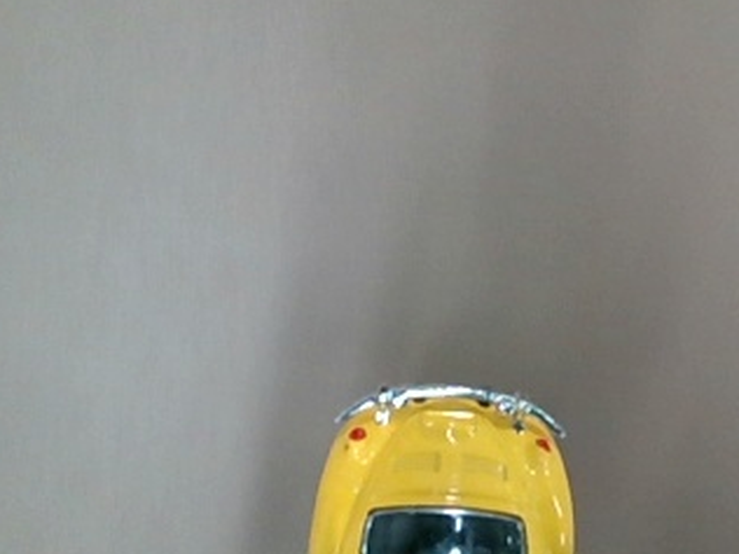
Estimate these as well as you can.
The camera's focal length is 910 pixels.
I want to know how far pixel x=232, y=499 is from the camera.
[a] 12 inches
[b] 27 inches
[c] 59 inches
a
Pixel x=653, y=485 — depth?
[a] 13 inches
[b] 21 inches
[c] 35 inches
a
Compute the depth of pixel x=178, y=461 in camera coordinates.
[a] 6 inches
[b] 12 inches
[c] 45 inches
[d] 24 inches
b
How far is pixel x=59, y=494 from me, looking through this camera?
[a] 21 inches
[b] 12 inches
b
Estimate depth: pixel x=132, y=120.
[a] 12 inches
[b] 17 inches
a
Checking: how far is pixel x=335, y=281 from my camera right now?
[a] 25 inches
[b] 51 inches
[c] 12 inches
c
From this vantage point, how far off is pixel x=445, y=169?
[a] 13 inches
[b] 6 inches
a
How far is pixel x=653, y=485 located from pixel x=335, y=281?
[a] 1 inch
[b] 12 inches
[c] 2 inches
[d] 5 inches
d
